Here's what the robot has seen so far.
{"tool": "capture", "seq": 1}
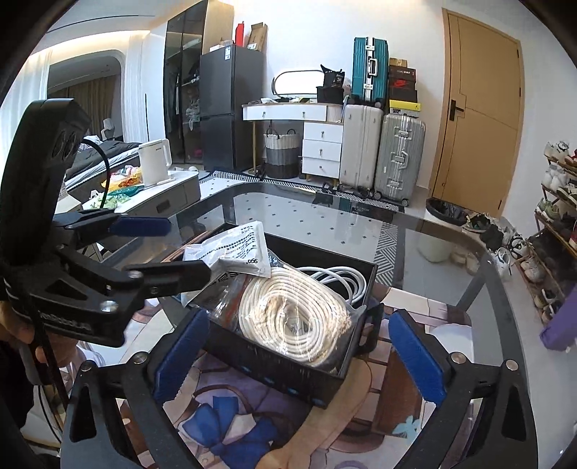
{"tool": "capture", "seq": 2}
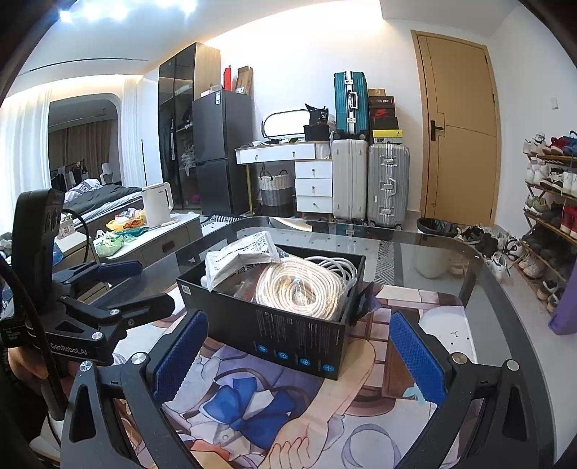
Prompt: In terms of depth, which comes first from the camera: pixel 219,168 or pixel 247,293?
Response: pixel 247,293

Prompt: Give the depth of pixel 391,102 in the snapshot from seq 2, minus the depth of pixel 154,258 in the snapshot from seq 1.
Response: 1217 mm

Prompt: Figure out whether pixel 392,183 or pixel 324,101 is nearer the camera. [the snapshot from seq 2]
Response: pixel 392,183

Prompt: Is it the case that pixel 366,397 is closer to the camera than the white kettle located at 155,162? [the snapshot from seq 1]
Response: yes

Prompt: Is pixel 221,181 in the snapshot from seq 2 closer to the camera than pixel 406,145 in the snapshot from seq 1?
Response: no

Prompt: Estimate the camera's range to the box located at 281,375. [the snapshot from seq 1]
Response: 139 mm

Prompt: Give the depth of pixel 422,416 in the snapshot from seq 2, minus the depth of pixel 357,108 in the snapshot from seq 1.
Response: -1305 mm

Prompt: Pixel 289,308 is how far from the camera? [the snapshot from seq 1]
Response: 149 mm

